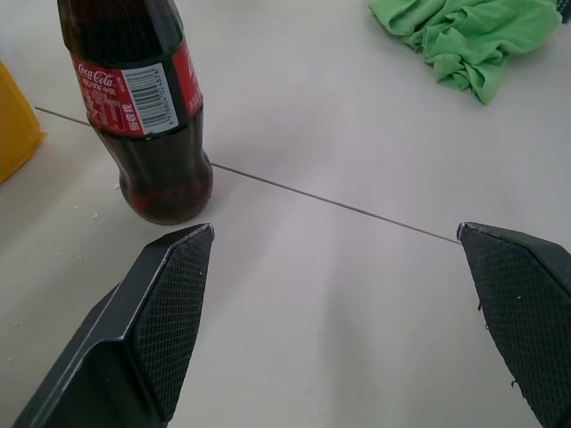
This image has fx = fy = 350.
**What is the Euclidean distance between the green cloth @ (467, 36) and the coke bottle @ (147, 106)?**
Roughly 36.9 cm.

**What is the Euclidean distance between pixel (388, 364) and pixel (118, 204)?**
Roughly 20.0 cm.

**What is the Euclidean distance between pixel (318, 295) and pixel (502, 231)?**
Roughly 14.1 cm.

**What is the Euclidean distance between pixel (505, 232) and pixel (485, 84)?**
Roughly 33.8 cm.

